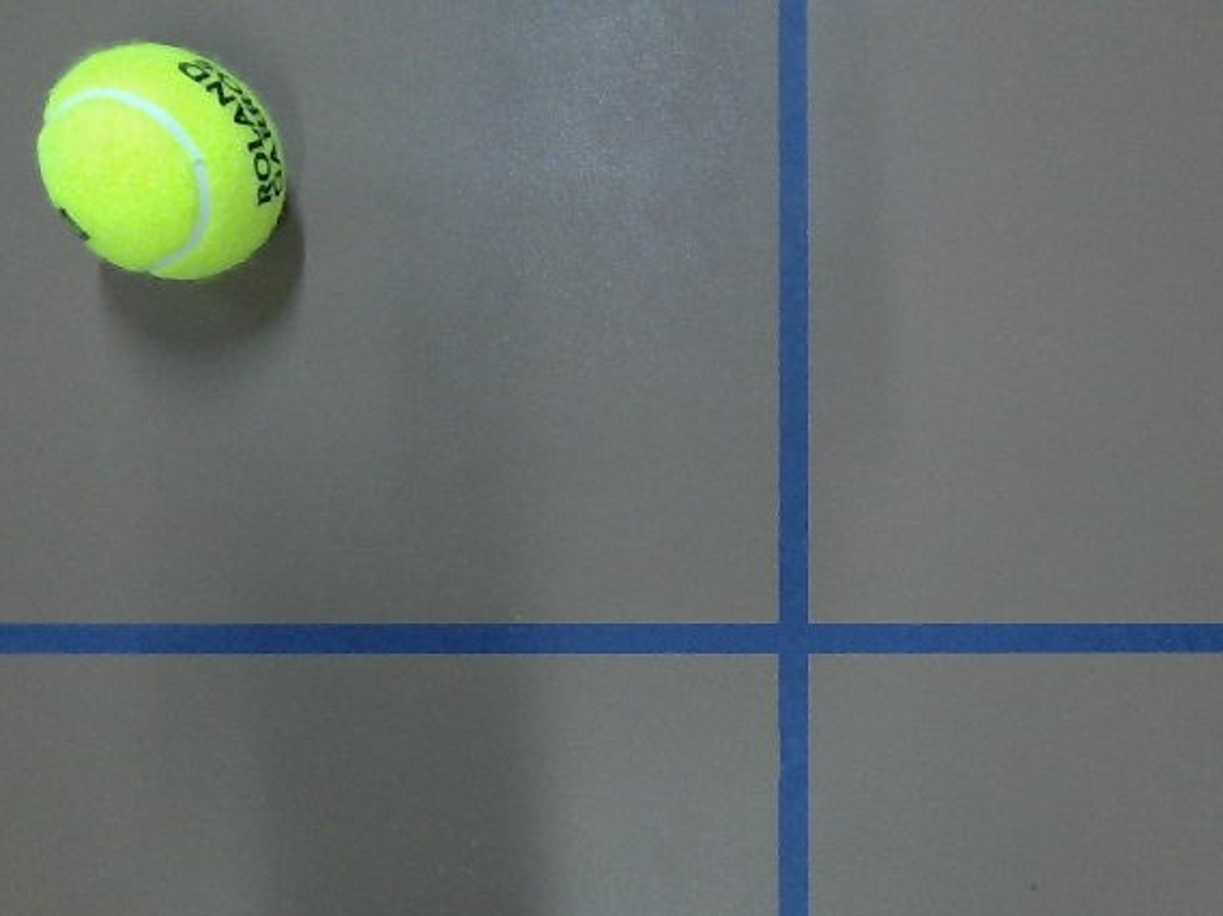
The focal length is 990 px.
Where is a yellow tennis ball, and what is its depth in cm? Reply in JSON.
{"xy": [157, 149], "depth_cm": 27.8}
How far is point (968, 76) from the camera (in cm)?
35.0
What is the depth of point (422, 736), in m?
0.33
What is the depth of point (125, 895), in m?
0.33
